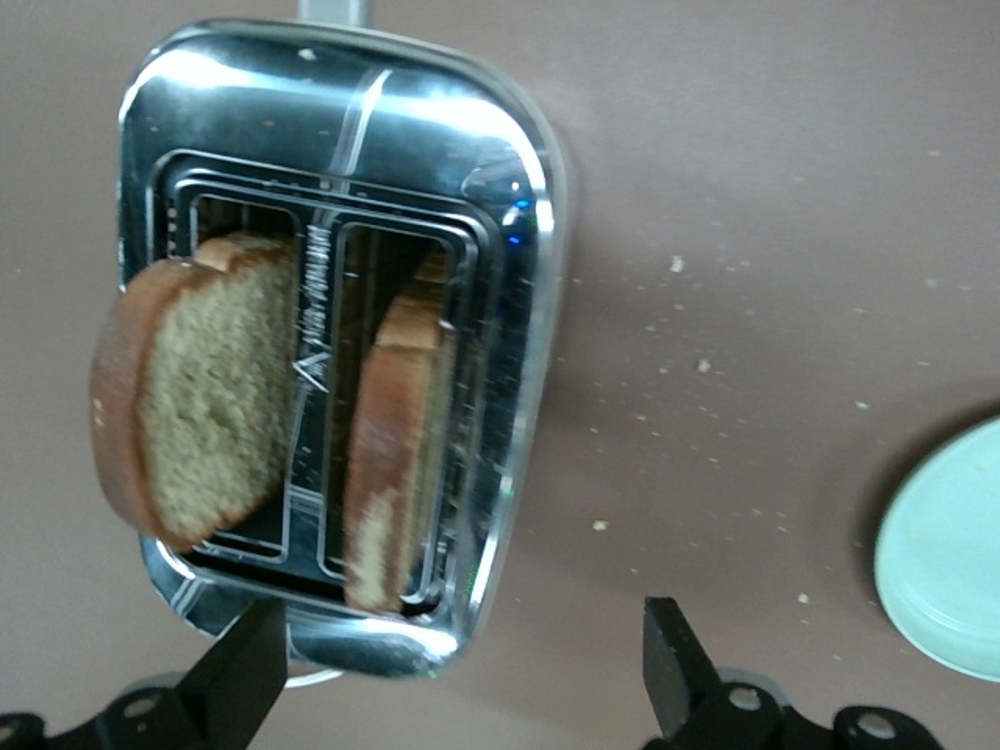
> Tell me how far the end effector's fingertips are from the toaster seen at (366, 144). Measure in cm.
About 13.9 cm.
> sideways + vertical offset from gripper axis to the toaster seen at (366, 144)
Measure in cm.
Left 3.2 cm, up 13.2 cm.
